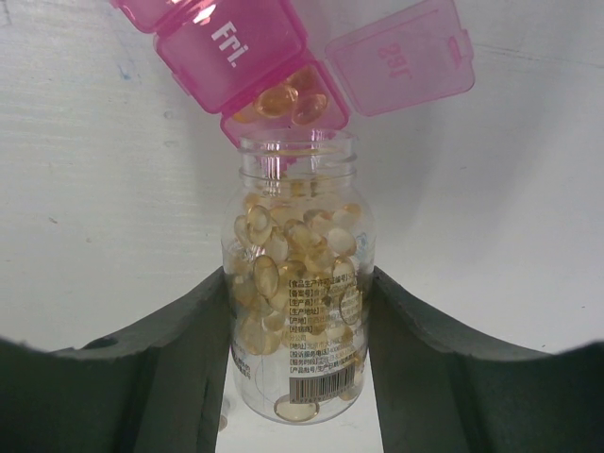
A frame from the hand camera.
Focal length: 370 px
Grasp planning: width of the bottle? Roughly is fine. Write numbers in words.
Forty-eight millimetres.
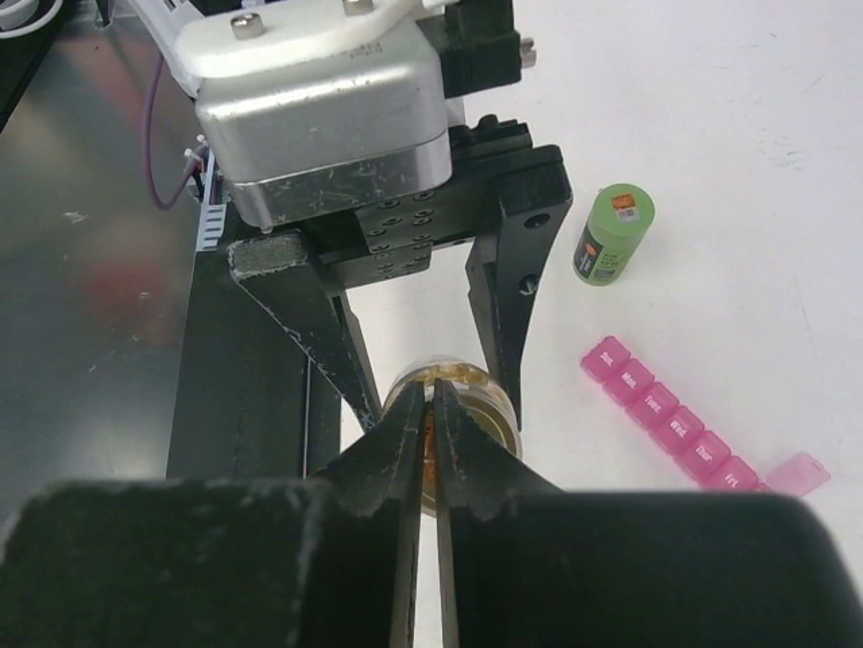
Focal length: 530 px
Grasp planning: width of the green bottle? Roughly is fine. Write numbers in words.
Forty-seven millimetres.
